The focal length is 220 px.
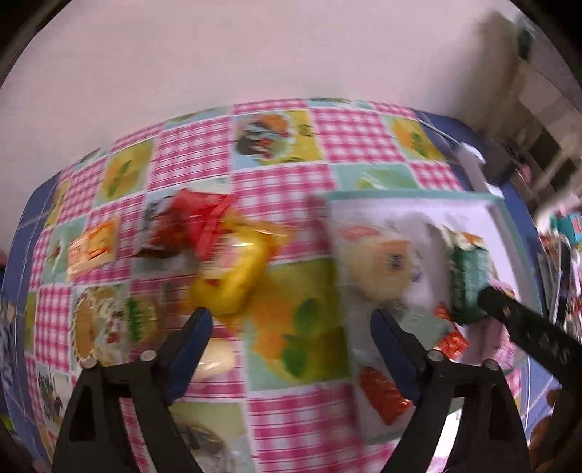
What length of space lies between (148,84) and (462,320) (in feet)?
1.764

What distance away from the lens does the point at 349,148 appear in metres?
0.282

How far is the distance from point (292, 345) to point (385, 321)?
10.6 centimetres

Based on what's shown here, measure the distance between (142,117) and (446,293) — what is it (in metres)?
0.533

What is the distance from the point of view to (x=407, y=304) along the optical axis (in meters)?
0.165

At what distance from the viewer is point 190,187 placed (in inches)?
9.96

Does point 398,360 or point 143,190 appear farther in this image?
point 143,190

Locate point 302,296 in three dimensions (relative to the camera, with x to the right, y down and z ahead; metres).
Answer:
(0.011, 0.042, 0.198)

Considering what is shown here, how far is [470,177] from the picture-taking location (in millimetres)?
269

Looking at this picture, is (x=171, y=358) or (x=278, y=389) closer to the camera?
(x=171, y=358)

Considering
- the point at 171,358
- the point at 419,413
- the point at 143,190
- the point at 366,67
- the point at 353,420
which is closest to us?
the point at 419,413

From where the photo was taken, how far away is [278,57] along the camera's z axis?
25.7cm

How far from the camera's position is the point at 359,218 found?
0.229 metres

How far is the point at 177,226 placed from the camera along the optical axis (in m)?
0.174

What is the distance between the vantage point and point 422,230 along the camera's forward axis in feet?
0.738

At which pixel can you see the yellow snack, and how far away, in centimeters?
[227,279], 16.1 centimeters

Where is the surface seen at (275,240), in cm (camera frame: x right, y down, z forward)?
(-1.3, -0.8, 20.3)

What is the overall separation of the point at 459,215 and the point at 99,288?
473mm
